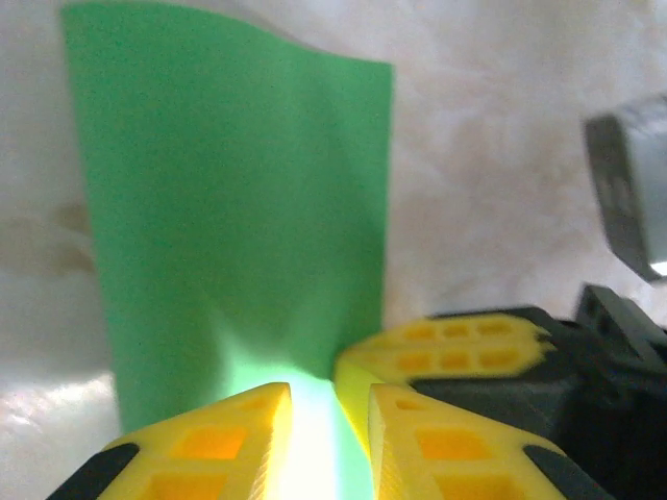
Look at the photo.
Let me know the depth of the surface at (x=300, y=104). -> 11.2 cm
How far from the camera would you say the surface at (x=619, y=66) is? -> 17.9 cm
Which one is deeper in the image, the surface at (x=547, y=431) or the surface at (x=497, y=226)? -> the surface at (x=497, y=226)
please estimate depth for the surface at (x=411, y=246) -> 14.4 cm
So how far is the surface at (x=375, y=435) from the surface at (x=547, y=431)? -> 4.3 cm
Can you measure the surface at (x=411, y=246) to the surface at (x=437, y=308)? -> 3.1 cm
Report the point-to-point distance between the surface at (x=497, y=226) and the surface at (x=619, y=66). -> 9.5 cm
